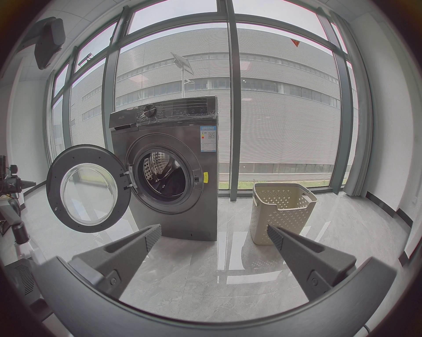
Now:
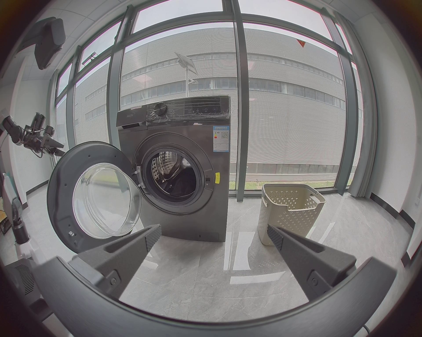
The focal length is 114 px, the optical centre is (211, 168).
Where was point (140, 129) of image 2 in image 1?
[131, 131]
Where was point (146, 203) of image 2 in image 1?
[138, 203]
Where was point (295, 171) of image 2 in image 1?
[289, 171]
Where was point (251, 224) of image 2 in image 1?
[244, 223]
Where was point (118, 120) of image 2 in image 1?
[110, 121]
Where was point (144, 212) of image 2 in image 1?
[137, 212]
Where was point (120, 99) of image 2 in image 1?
[116, 99]
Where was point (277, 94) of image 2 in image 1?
[273, 94]
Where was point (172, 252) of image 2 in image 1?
[164, 251]
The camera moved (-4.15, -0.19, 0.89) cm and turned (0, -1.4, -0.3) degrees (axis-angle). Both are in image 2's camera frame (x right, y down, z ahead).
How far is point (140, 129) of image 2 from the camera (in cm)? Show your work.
In image 1: (131, 131)
Lens distortion: too large to triangulate
Estimated depth ≈ 48.0 cm
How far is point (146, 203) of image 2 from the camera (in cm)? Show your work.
In image 1: (138, 203)
Lens distortion: too large to triangulate
Estimated depth ≈ 62.4 cm
